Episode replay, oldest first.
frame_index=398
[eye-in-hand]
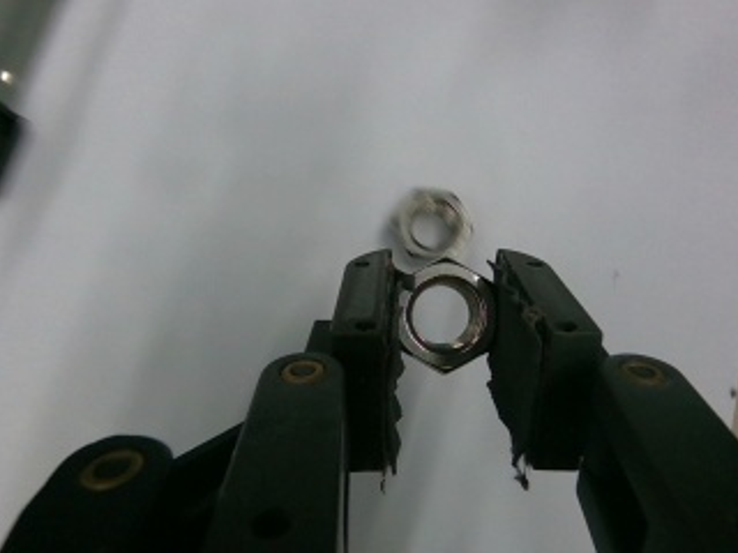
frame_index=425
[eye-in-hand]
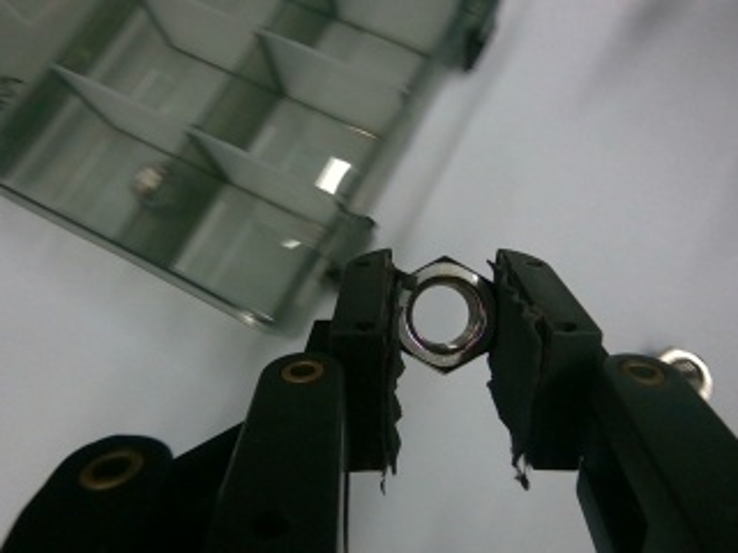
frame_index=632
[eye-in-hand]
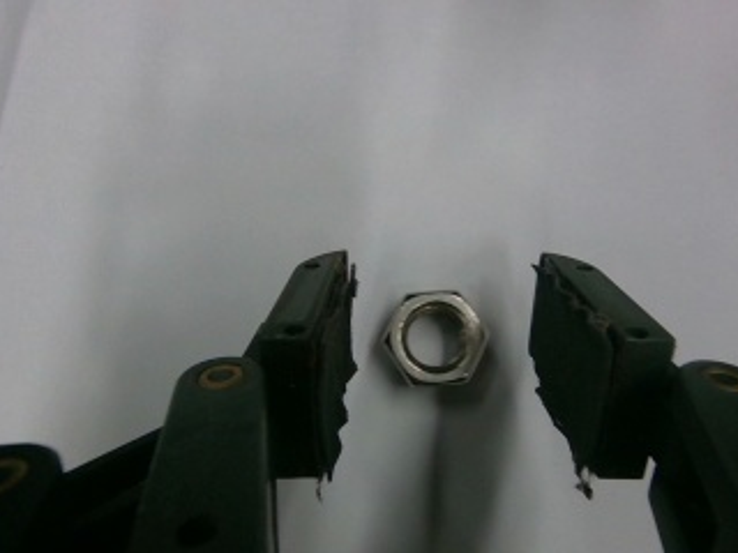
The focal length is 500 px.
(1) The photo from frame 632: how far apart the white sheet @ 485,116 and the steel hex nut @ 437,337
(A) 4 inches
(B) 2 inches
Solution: B
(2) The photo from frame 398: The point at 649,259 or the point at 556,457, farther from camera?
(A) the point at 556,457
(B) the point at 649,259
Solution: B
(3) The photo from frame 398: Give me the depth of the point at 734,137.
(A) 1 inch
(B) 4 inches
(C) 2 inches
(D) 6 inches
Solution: D
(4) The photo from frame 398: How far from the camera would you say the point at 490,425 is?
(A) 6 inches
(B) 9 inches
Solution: A
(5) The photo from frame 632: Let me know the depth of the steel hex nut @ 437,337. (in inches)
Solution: 5 inches.
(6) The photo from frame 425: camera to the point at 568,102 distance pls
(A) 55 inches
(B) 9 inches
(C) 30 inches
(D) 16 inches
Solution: B
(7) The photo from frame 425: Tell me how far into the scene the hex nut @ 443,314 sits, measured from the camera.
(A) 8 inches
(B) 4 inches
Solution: A
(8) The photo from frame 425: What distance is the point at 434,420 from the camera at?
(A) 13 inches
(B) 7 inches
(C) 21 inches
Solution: B
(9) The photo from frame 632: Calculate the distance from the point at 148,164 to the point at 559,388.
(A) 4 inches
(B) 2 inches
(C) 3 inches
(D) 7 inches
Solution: A
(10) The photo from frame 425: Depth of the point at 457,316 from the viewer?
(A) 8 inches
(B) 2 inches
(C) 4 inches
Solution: A
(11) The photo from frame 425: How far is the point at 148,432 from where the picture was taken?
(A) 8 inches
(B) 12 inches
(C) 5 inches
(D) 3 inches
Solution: A
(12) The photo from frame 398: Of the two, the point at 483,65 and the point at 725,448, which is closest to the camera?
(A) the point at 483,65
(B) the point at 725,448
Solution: B
